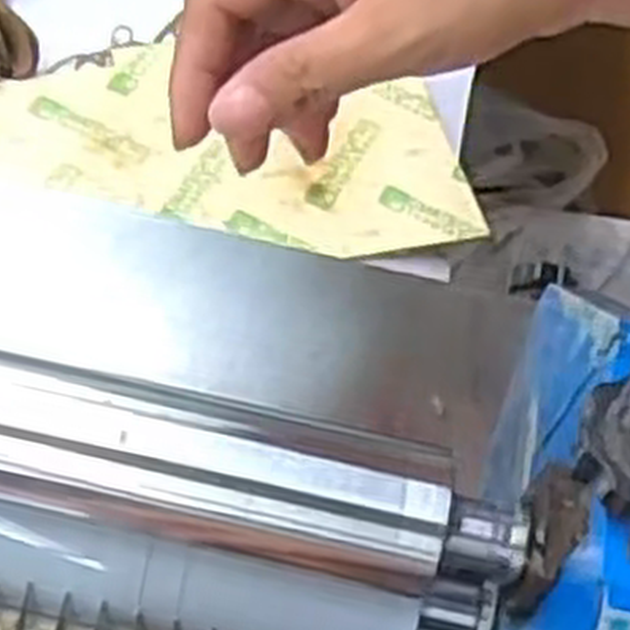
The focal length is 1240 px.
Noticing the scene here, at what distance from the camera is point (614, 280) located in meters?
1.199

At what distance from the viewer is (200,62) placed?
353 millimetres

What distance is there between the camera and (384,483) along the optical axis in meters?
0.394

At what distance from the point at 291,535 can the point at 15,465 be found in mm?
90

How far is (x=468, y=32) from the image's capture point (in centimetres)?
33.9

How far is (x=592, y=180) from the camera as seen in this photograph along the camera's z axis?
57.58 inches

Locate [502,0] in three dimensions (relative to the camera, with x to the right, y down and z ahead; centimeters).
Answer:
(4.9, -8.3, 33.5)

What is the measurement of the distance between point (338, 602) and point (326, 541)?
4.3 centimetres

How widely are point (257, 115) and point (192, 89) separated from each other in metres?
0.022

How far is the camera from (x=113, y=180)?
2.144ft

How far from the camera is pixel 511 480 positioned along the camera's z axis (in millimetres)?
463

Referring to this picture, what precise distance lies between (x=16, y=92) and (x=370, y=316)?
11.64 inches

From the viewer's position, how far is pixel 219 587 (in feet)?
1.389

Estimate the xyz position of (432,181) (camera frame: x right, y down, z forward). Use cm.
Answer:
(6.3, -7.3, 68.9)

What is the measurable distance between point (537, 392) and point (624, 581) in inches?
5.37

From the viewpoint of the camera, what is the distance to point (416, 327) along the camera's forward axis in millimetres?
477

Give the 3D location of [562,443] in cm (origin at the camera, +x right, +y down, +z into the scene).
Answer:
(8.0, 4.2, 41.7)

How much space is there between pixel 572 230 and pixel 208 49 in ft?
2.909
